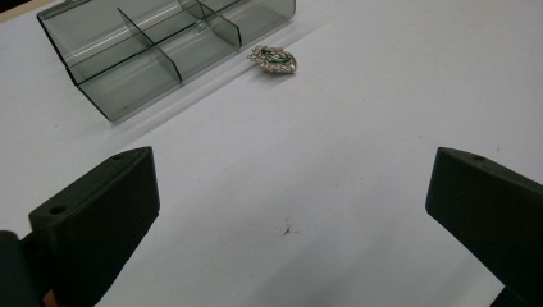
At what distance from the camera does the point at <392, 44> appear (cm)? Around 22.5 centimetres.
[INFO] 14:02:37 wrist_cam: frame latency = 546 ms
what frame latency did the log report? The log reported a frame latency of 546 ms.
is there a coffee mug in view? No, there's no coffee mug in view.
Find the distance between the point at <82, 134> and the camera. Answer in cm. 20.9 centimetres.
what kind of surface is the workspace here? It's a plain white or light grey flat surface.
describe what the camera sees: Two black gripper fingers reach in from either side over a pale surface, with a small sparkly ornament next to a transparent grey divided tray near the top.
I want to know how far the brooch at <274, 59> is from the camera. Answer in cm. It's 21.7 centimetres away.
